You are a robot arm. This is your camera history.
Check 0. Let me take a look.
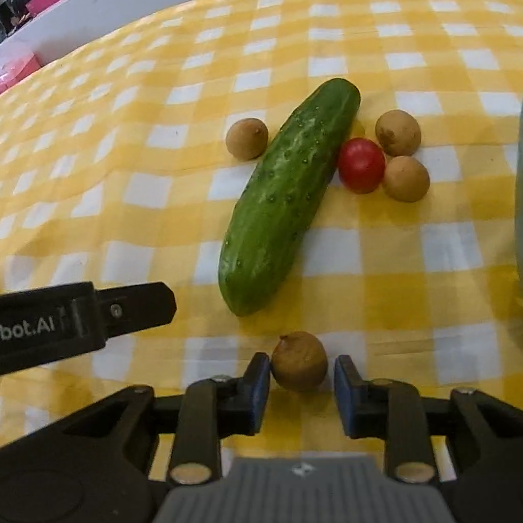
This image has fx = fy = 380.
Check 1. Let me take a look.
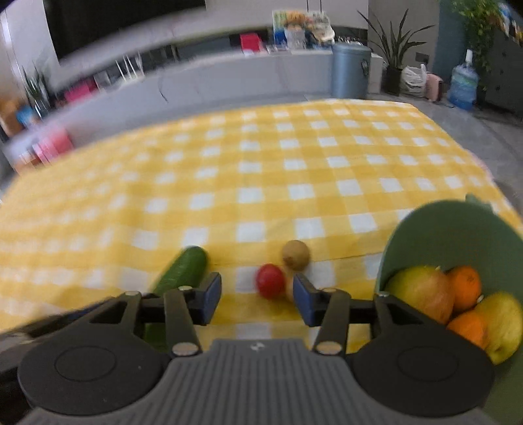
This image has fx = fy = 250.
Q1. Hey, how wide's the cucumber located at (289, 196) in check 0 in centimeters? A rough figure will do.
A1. 4 cm

